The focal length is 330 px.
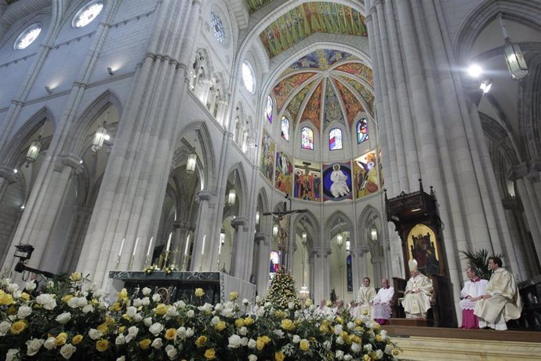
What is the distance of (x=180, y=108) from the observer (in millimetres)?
11719

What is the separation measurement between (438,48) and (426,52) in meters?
0.35

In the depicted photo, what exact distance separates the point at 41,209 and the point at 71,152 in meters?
2.17

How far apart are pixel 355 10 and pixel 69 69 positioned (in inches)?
568

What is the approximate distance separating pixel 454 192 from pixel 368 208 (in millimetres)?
13658

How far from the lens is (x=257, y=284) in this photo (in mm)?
18250

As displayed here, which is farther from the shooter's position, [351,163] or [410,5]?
[351,163]

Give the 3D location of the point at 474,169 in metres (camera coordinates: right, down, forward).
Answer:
(4.54, -0.25, 7.23)

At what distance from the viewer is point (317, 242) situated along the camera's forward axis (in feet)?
70.2

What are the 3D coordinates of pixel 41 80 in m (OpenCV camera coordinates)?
(-9.90, -4.32, 14.05)

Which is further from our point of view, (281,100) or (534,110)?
(281,100)

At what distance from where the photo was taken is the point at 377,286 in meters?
20.7

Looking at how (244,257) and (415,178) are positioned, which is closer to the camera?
(415,178)

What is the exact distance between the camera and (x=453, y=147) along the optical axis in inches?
299

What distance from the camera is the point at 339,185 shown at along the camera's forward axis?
22.3m

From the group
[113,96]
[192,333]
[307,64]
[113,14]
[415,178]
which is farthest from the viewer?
[307,64]

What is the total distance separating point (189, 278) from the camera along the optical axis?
5.43 m

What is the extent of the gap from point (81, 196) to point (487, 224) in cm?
1782

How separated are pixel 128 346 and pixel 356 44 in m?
20.1

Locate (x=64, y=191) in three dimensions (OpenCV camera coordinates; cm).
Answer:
(-688, 35, 1088)

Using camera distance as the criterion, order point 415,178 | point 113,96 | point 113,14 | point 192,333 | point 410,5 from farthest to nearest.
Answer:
point 113,14 > point 113,96 > point 410,5 > point 415,178 > point 192,333

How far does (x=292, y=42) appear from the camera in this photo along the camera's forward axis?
2027 cm

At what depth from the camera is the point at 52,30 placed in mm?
15648
